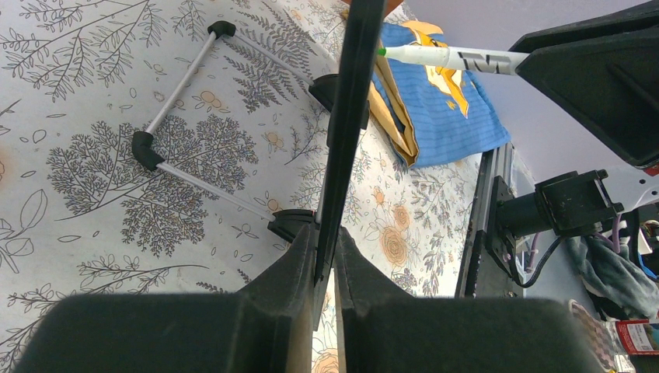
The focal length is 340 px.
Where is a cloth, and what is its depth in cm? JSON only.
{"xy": [611, 275], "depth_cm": 72.5}
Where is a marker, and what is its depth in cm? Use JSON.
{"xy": [458, 58], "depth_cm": 15.5}
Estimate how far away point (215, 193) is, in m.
0.228
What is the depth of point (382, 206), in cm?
35.5
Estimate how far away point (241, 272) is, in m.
0.221
